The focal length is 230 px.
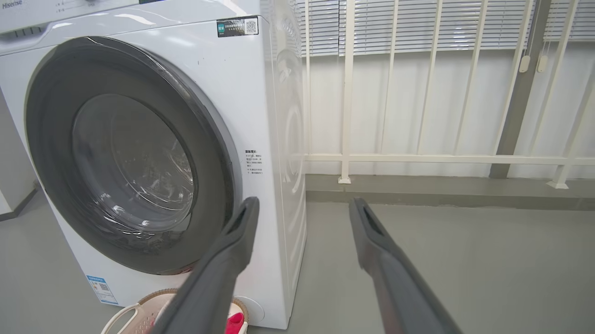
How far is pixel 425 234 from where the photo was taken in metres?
1.037

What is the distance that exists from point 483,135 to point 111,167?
175.5 cm

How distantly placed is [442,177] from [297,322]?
1298mm

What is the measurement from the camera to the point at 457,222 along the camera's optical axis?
110.8 centimetres

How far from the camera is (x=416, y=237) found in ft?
3.348

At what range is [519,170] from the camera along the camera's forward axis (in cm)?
136.4

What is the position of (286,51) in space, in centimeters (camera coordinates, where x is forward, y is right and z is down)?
(49.0, -2.3, -29.3)

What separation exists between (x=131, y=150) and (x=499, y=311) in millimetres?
1113

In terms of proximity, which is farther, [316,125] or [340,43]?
[316,125]

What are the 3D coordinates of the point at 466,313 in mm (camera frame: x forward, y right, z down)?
(662, 509, 385)

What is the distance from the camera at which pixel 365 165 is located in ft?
5.009

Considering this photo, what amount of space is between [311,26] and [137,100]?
3.683 ft

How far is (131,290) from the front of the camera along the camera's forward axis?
2.157 feet

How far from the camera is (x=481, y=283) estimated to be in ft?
2.491

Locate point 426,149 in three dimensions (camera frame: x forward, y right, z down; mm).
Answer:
(1359, 785, -223)

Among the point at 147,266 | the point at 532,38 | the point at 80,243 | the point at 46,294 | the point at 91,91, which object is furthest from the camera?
the point at 532,38

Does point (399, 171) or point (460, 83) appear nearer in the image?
point (460, 83)

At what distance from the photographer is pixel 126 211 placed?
0.577 metres

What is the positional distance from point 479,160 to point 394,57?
76.6 centimetres

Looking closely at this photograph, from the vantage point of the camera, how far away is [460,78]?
46.86 inches

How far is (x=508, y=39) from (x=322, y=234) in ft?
4.325

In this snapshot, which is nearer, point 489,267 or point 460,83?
point 489,267

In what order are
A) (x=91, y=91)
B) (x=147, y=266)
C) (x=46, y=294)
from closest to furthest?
1. (x=91, y=91)
2. (x=147, y=266)
3. (x=46, y=294)
